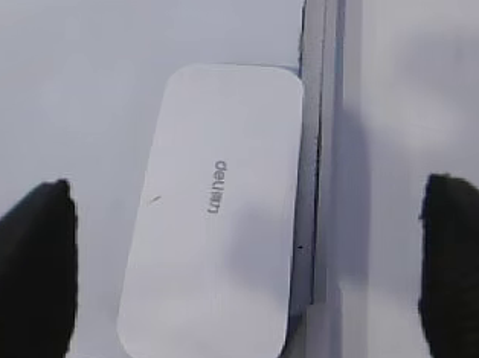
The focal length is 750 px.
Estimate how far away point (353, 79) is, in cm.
37.2
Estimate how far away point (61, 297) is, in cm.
11.0
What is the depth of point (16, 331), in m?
0.09
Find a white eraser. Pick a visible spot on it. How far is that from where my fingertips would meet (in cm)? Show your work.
Where the fingertips would meet: at (245, 226), depth ≈ 12.1 cm
White eraser: at (215, 220), depth ≈ 29.2 cm
Forward = object depth - fingertip depth = 29.2 - 12.1 = 17.1 cm
Right of the fingertips ≈ -1.3 cm
Down from the fingertips ≈ 3.3 cm
Total distance = √(forward² + right² + down²) = √(17.1² + (-1.3)² + 3.3²) = 17.5 cm
